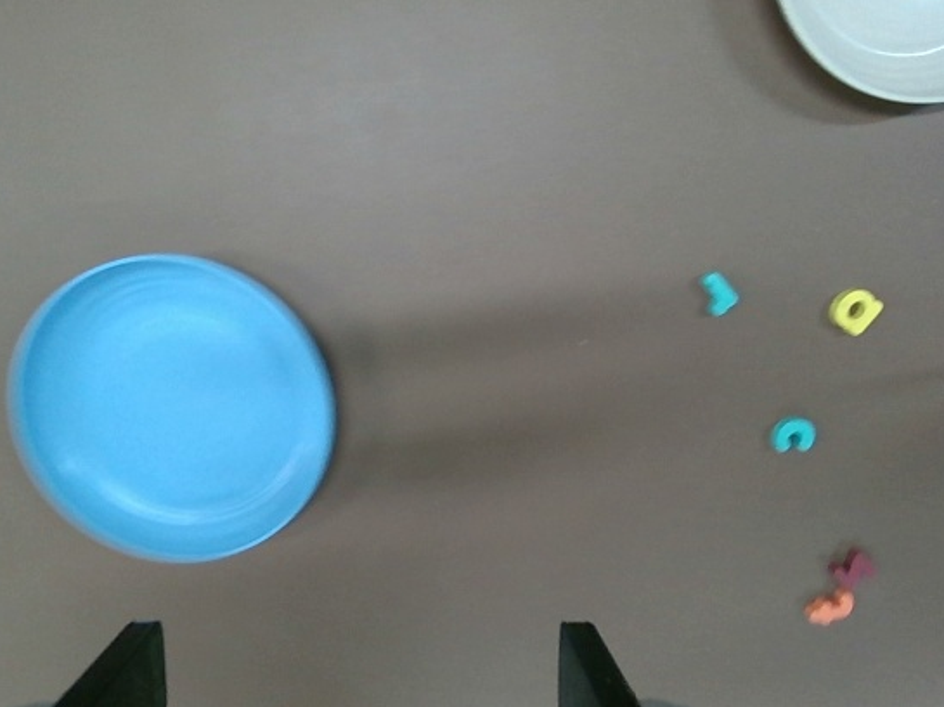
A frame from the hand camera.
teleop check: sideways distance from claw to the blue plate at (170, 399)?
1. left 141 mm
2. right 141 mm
1

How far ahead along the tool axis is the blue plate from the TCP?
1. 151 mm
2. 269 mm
2

